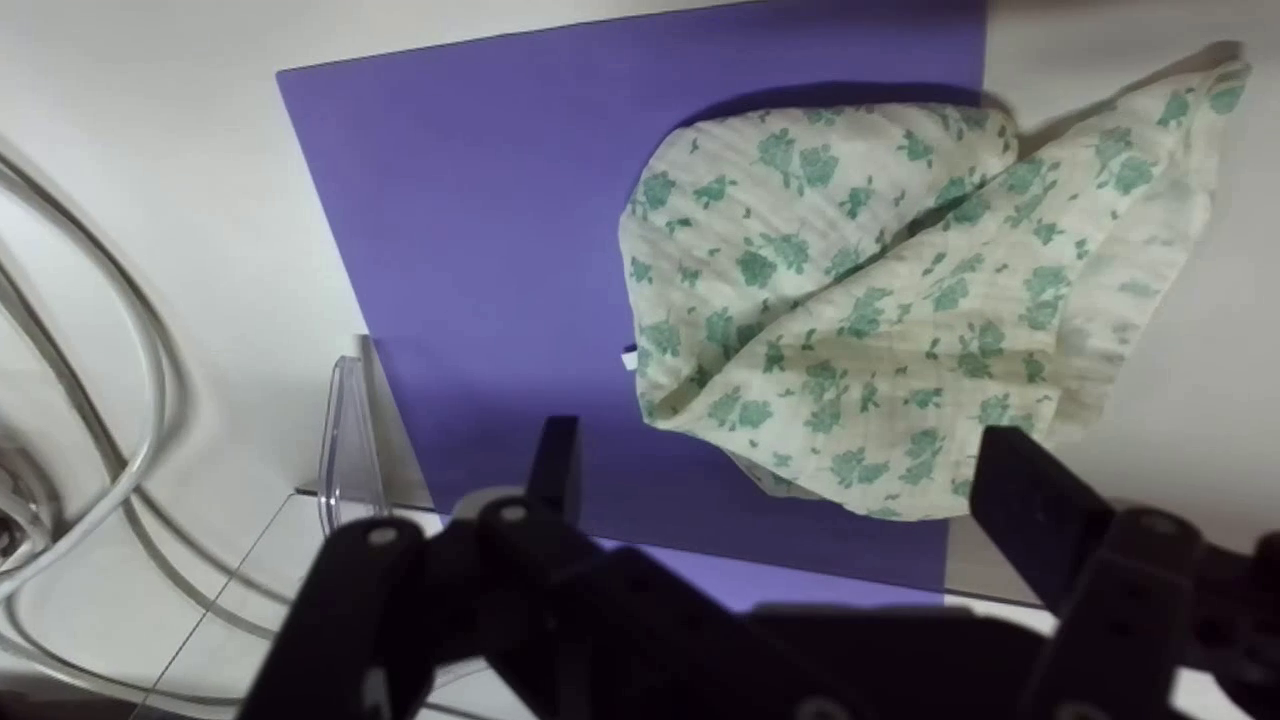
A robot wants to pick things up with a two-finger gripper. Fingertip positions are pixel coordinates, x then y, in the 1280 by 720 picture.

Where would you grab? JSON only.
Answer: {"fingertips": [[311, 438], [392, 454]]}

